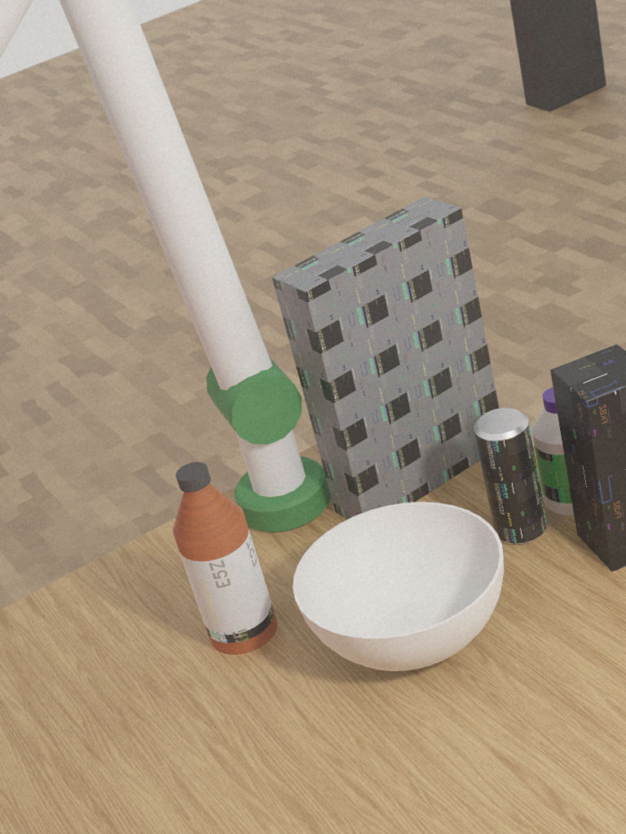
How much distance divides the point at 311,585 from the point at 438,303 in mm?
320

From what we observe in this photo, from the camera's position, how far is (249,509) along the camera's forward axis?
1.54m

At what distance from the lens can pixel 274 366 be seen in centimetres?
150.2

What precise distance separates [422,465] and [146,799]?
0.47 meters

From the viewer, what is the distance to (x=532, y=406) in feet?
9.26

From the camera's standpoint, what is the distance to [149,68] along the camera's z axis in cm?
130.4

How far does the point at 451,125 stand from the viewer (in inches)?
163.85

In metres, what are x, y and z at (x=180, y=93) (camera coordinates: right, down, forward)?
(-0.457, -1.118, 4.988)

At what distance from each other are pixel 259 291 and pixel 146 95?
2.23m

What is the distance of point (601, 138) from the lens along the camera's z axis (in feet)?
12.62

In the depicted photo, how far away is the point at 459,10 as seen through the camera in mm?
5066

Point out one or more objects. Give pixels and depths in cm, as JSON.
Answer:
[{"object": "box", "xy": [390, 356], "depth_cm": 145.4}, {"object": "can", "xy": [510, 476], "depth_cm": 139.1}]

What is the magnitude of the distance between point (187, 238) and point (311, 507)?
33.5 centimetres

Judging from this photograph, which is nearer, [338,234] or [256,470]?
[256,470]

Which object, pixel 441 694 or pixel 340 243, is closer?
pixel 441 694

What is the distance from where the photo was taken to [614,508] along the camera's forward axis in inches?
52.66

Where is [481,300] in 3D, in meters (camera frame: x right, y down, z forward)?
(0.376, -0.260, 3.233)

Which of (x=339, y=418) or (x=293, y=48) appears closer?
(x=339, y=418)
